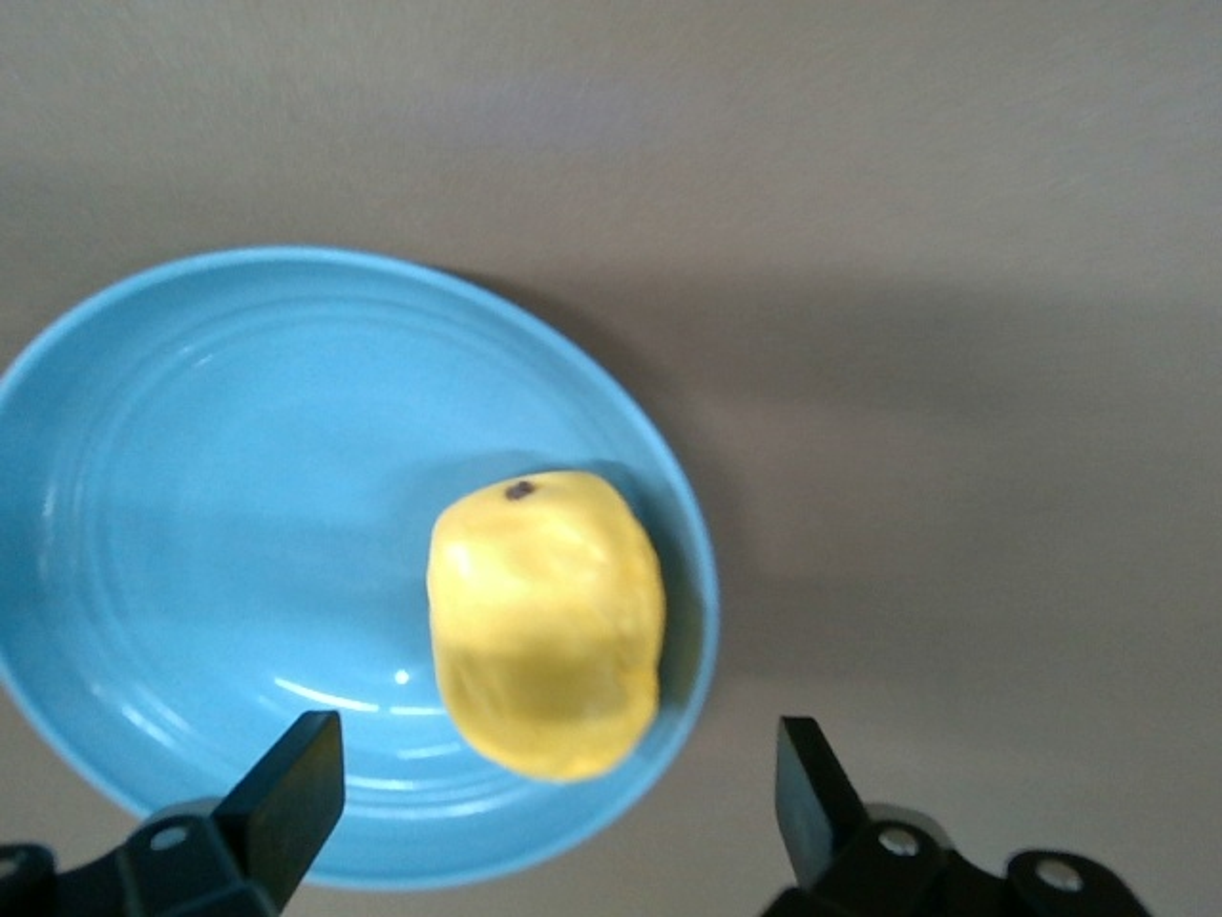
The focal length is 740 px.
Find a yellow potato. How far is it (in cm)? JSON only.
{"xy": [545, 577], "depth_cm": 16.7}
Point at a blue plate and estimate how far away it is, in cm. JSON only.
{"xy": [239, 438], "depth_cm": 19.8}
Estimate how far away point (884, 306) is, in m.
0.191
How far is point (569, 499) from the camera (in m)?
0.170
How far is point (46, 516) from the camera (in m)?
0.197
